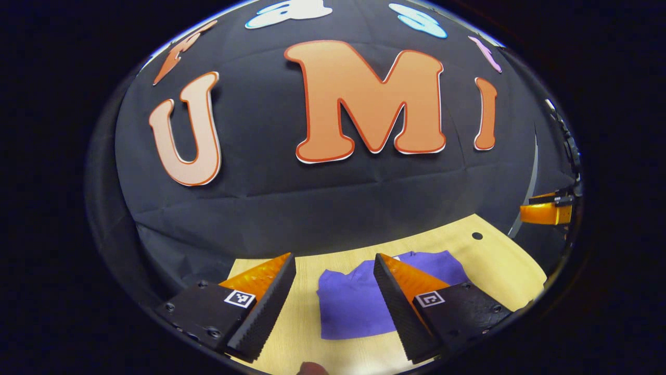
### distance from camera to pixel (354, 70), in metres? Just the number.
0.249

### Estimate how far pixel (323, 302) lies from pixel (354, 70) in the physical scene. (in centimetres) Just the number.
66.5

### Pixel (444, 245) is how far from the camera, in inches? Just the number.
20.9

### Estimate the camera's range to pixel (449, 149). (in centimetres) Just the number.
38.5

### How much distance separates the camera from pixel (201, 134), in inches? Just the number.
10.9

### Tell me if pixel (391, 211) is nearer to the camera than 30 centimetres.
nope

